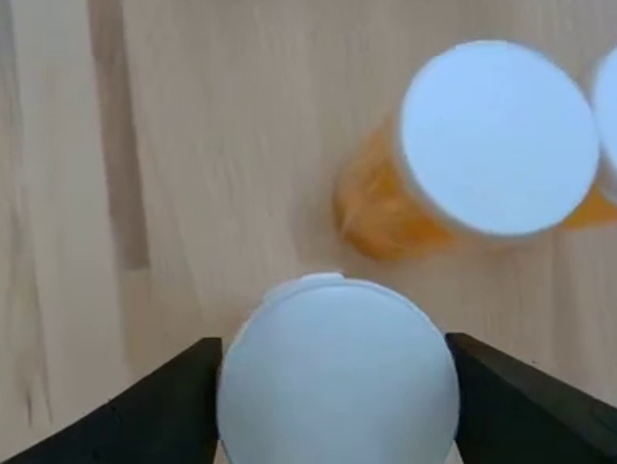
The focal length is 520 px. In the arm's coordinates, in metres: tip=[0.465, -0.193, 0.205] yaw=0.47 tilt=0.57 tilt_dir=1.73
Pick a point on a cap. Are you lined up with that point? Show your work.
Cap: at (338, 378)
Spot straight below the gripper: (332, 360)
Error right in the image: about -0.005 m
Error up in the image: about -0.004 m
Image right, in the arm's axes = (cos(yaw), sin(yaw)) = (cos(0.47), sin(0.47)) = (0.892, 0.453)
Image up, in the arm's axes = (-sin(yaw), cos(yaw)) = (-0.453, 0.892)
Move = error right * image right + error up * image up = -0.005 * (0.892, 0.453) + (-0.004) * (-0.453, 0.892) = (-0.003, -0.006) m
Goal = tip + move = (0.465, -0.193) + (-0.003, -0.006) = (0.462, -0.199) m
Distance to move = sqrt((-0.003)^2 + (-0.006)^2) = 0.007 m
Lined up (within 0.02 m)? 0.007 < 0.02, so yes
